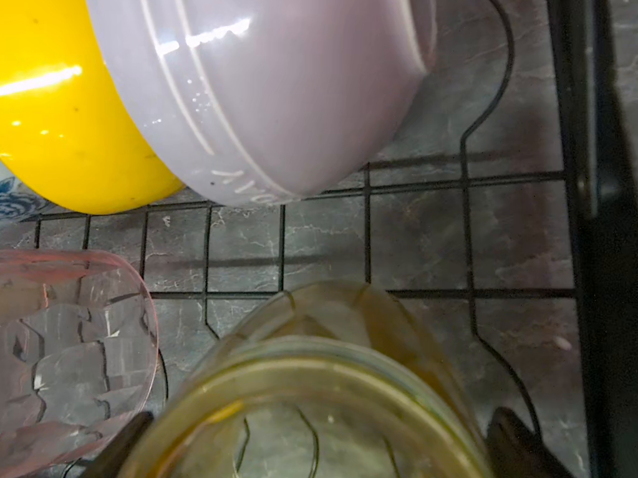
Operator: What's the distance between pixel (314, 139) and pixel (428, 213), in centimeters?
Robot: Approximately 8.4 centimeters.
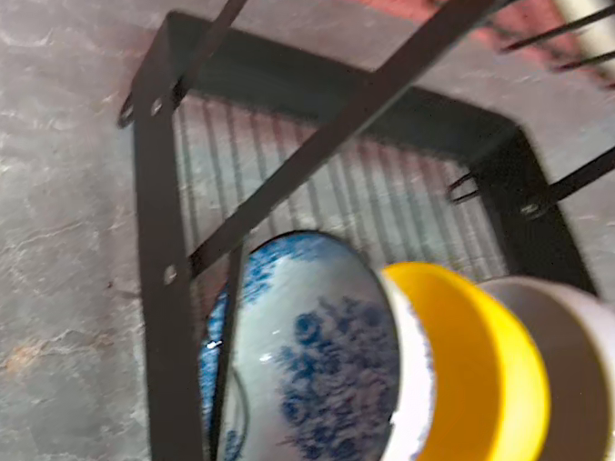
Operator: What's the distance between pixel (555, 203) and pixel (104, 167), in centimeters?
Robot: Approximately 29.3 centimeters.
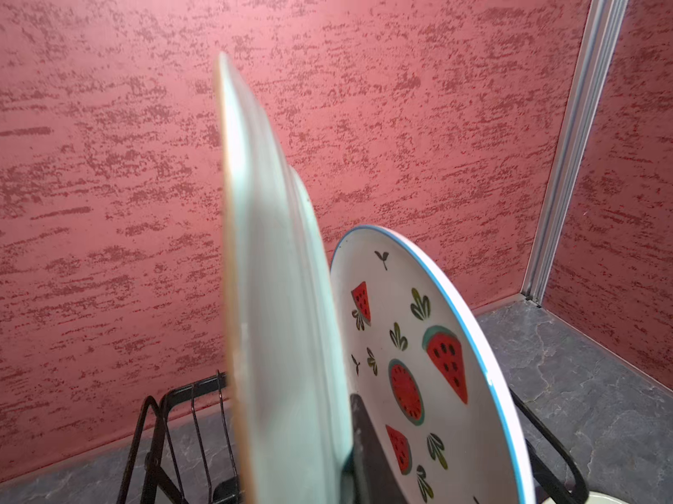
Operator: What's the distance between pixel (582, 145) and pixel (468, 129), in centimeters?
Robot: Approximately 26.1 centimeters.
